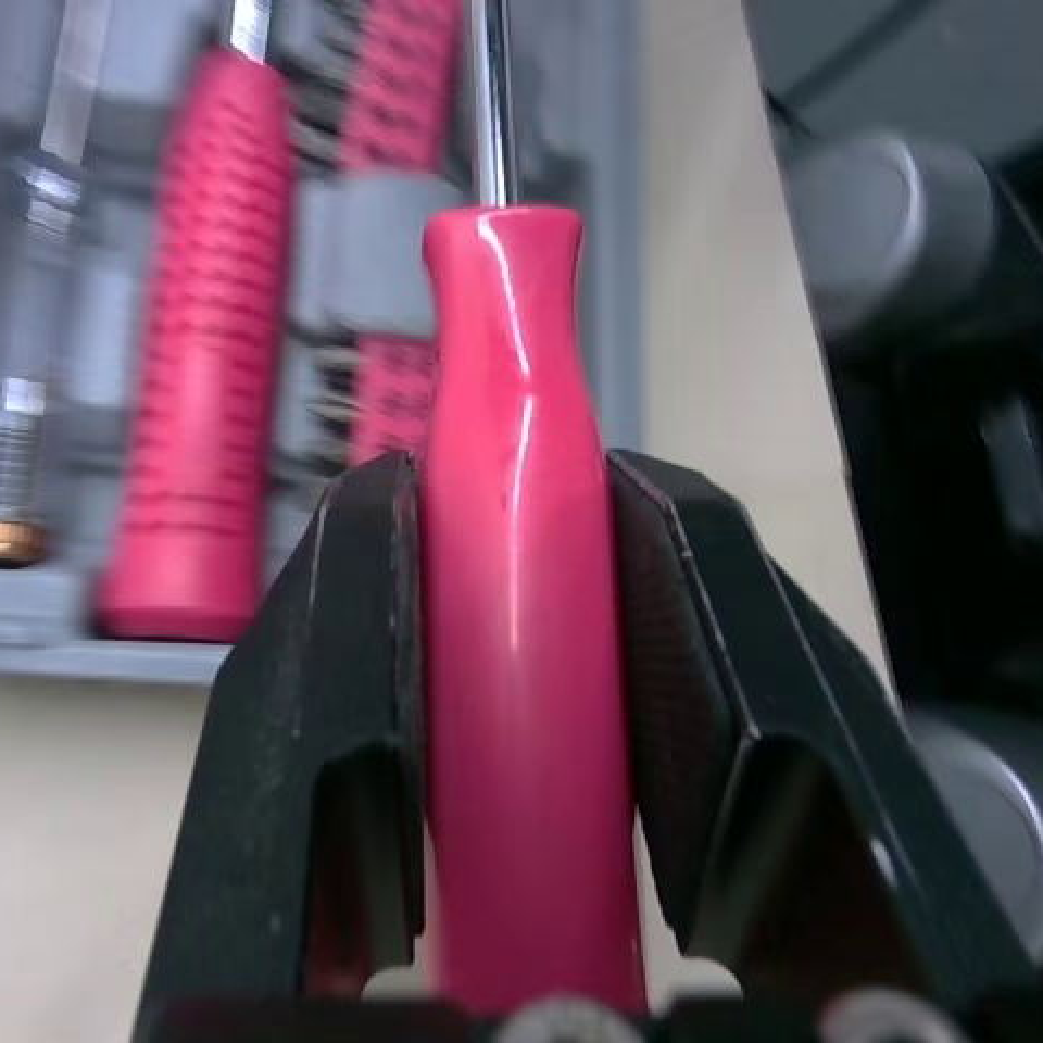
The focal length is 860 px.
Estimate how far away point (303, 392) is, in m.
0.152
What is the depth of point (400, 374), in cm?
14.8
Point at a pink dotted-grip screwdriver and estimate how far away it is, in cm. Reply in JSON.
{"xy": [181, 581], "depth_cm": 13.1}
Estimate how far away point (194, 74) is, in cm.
15.8
